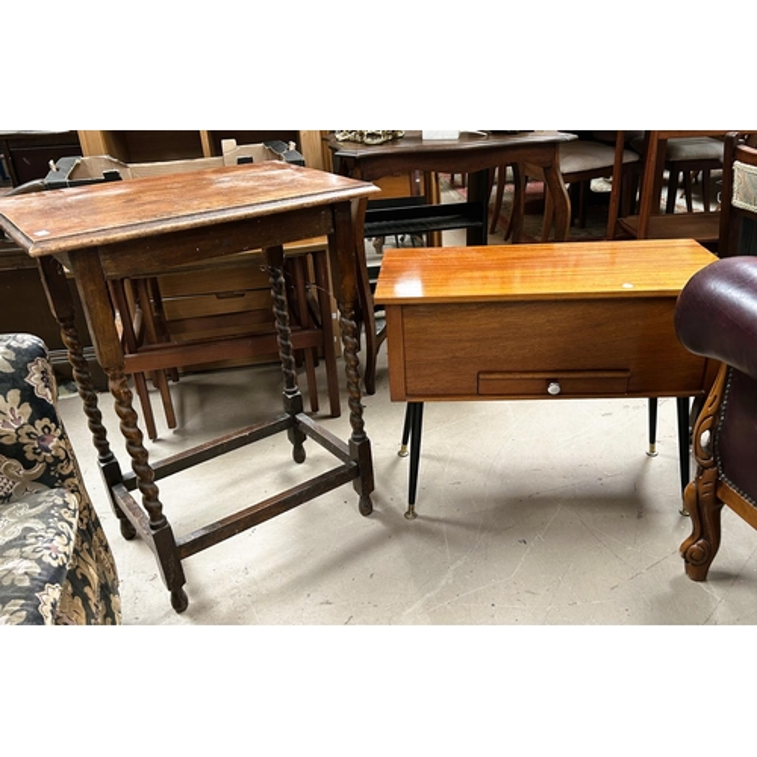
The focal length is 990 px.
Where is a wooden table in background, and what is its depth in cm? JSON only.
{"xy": [465, 162], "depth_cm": 268.9}
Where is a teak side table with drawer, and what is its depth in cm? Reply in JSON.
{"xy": [539, 324], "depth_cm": 213.3}
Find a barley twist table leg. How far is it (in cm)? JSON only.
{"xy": [285, 348], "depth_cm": 252.8}
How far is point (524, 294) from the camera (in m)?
2.098
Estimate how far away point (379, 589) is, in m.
2.188
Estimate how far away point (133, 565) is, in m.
2.295
